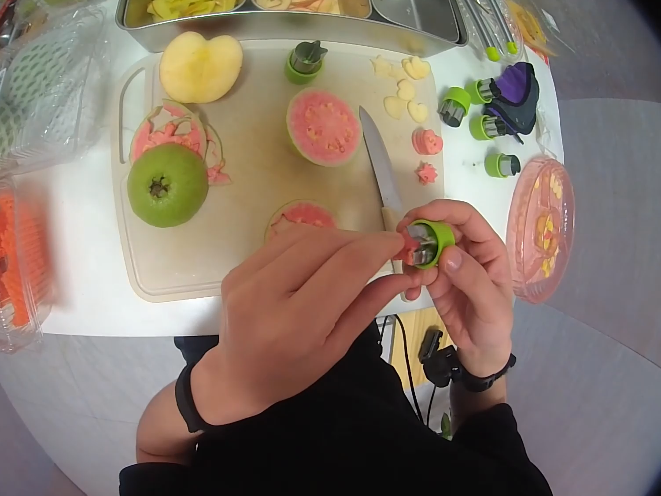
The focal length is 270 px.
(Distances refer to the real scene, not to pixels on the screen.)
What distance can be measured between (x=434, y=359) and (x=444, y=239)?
0.160 metres

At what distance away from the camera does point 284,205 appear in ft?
0.763

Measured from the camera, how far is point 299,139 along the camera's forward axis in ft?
0.615

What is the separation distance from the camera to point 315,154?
196mm

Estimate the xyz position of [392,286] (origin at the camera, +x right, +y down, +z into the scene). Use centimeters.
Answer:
(3.6, 2.2, 15.4)

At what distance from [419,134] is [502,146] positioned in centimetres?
16.6

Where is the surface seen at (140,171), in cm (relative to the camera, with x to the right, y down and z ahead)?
(-14.2, -6.0, 16.3)

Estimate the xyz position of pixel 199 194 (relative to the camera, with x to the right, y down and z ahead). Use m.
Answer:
(-0.105, -0.044, 0.199)

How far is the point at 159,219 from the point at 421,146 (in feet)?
0.817

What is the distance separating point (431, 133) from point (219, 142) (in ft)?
0.657

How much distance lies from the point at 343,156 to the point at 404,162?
0.083 m

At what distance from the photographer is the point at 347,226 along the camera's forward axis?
0.832 feet

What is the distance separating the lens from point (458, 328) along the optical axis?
216 millimetres

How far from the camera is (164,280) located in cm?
20.7

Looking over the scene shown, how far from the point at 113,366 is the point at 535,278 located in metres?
1.520

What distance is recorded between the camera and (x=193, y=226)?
0.208 m

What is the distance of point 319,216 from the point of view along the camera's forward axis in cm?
24.0

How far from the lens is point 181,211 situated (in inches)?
7.38
